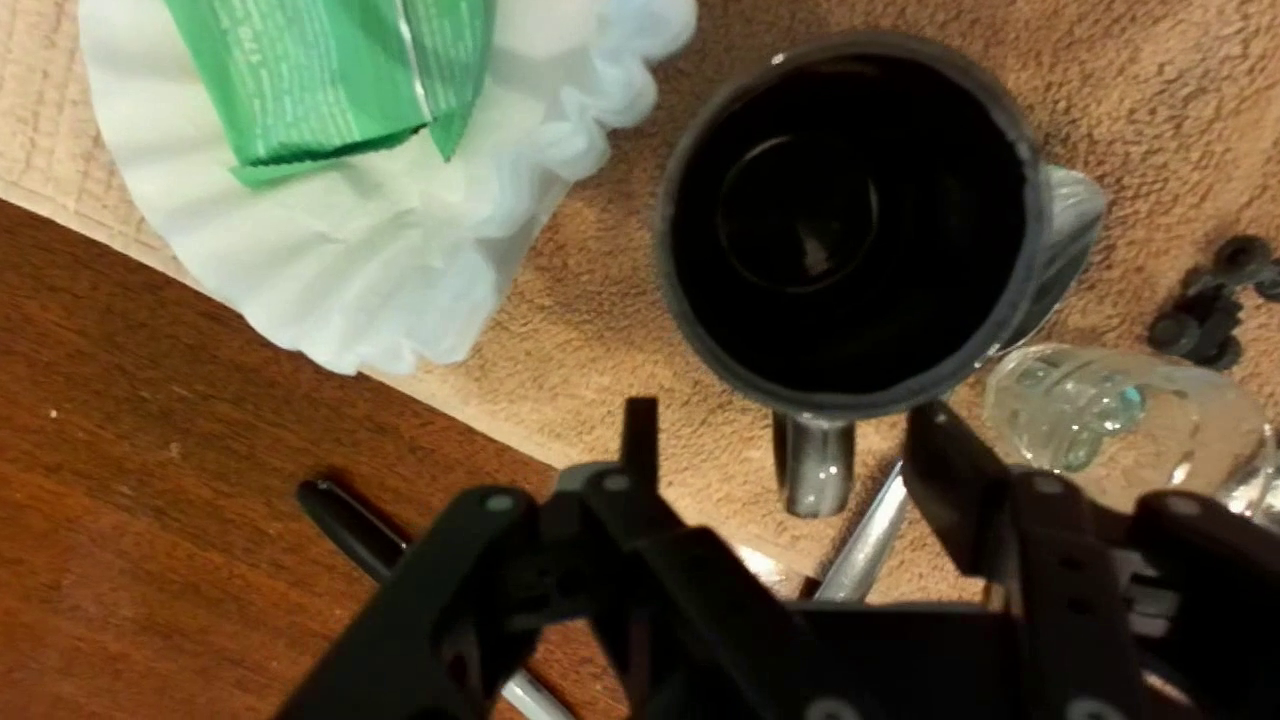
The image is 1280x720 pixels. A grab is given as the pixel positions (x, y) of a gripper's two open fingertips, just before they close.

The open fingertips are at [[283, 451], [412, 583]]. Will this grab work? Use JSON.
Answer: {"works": true}

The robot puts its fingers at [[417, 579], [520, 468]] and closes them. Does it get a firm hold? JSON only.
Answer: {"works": false, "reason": "misses"}

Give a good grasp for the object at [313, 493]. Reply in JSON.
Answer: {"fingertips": [[329, 552], [383, 498]]}

